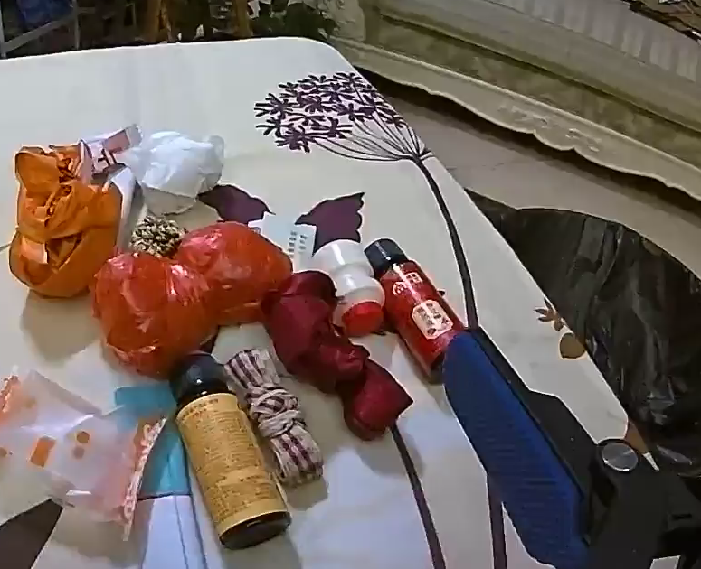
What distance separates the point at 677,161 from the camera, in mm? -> 1446 millimetres
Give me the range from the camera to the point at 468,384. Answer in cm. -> 10.7 centimetres
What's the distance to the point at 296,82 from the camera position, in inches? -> 15.8 inches
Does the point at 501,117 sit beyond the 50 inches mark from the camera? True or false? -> true
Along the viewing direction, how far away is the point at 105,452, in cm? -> 16.5 centimetres
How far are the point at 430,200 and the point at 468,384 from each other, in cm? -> 22.1 centimetres
